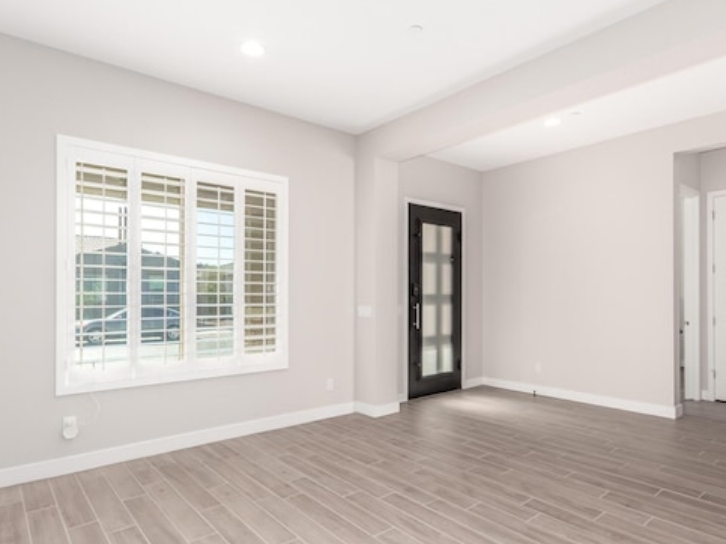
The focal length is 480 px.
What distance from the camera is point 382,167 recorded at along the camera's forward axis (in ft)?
16.5

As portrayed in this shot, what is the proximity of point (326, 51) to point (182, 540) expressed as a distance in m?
3.16

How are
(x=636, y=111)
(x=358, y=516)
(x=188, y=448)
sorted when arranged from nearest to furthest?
(x=358, y=516) < (x=188, y=448) < (x=636, y=111)

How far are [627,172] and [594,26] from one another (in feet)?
8.57

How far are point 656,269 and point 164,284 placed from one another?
4.73 metres

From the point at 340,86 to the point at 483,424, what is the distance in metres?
3.31

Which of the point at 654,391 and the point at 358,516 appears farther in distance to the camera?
the point at 654,391

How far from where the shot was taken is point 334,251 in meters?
4.96

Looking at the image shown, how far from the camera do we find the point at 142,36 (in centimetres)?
326

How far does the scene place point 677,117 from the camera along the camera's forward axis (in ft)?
15.5

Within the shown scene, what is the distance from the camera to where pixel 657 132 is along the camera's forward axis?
5.00 m

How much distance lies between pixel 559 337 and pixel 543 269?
33.3 inches

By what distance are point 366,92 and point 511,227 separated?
3.08 meters

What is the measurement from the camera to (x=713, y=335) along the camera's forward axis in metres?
5.57

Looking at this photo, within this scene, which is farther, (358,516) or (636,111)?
(636,111)

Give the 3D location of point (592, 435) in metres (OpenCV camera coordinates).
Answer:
(2.04, 1.45, 4.23)

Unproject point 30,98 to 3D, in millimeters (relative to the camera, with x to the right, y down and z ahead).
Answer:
(-2227, -1160, 3286)

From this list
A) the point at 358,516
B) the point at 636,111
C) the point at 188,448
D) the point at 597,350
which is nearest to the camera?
the point at 358,516

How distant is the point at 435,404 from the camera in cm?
539

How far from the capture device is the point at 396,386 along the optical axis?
199 inches

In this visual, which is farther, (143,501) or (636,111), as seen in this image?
(636,111)

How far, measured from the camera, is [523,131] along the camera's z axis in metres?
5.08

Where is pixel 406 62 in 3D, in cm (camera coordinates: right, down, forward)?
(32, -152, 357)
